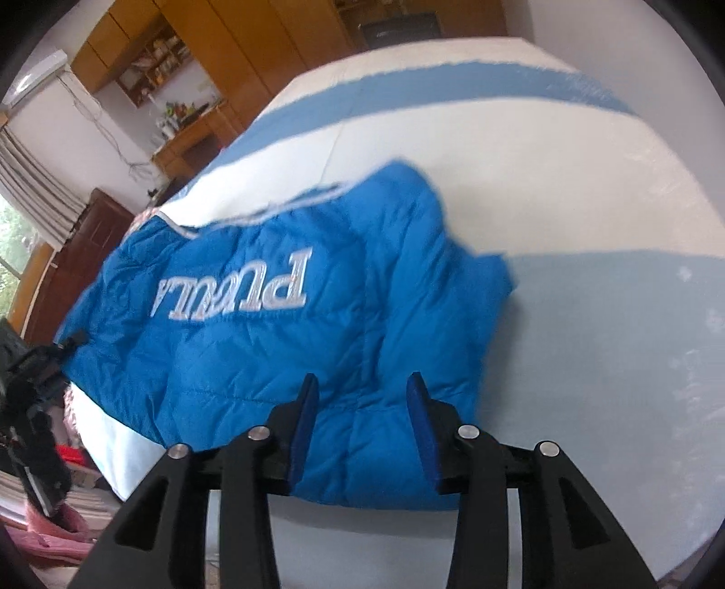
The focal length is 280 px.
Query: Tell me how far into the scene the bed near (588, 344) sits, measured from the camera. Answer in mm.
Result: 157 millimeters
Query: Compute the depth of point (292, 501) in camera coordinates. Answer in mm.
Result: 174 millimeters
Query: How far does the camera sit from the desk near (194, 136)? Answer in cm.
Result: 190.2 centimeters
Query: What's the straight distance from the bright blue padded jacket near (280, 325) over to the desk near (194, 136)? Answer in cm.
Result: 283.1 centimeters
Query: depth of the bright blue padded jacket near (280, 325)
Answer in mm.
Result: 202 millimeters
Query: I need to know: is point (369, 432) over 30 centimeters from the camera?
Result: No
